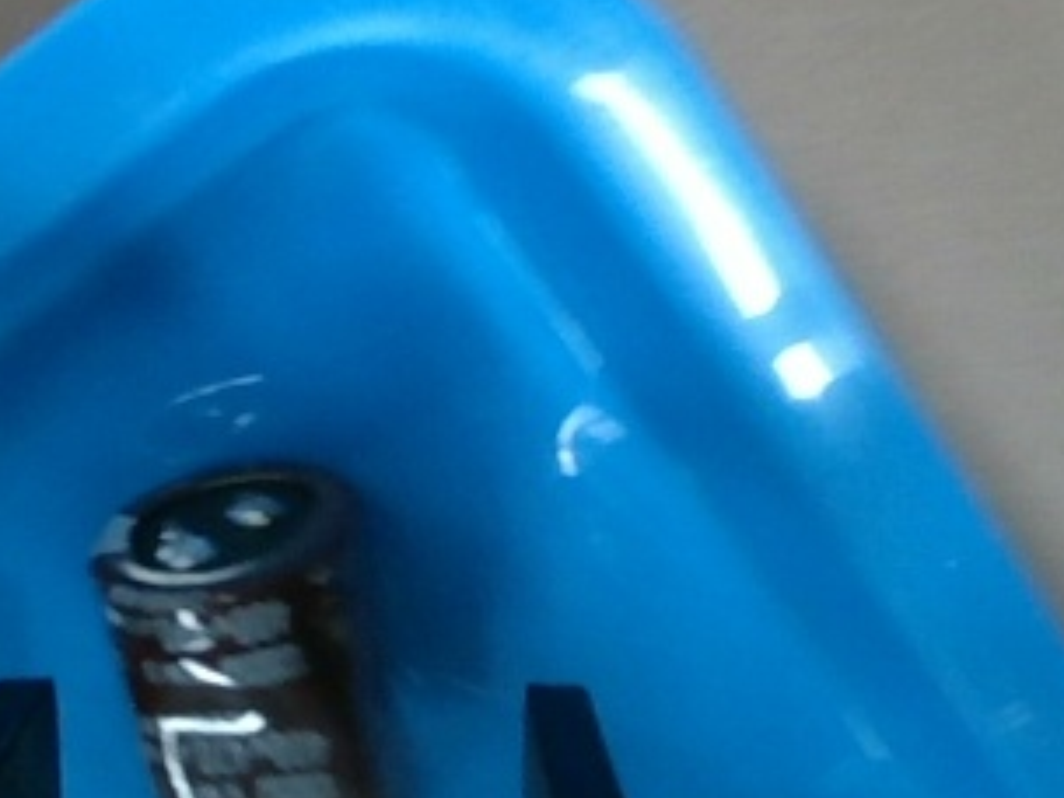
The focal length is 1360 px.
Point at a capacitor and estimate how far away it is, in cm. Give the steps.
Pixel: (264, 747)
Endpoints: (159, 777), (369, 737)
Apparent span = sqrt((369 - 159)^2 + (777 - 737)^2) = 214 px
Physical span: about 2.1 cm
Depth = focal length * physical span / apparent span = 1360 * 2.1 / 214 = 13.3 cm
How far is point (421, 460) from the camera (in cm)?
15.6
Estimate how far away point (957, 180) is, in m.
0.160
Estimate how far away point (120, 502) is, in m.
0.156
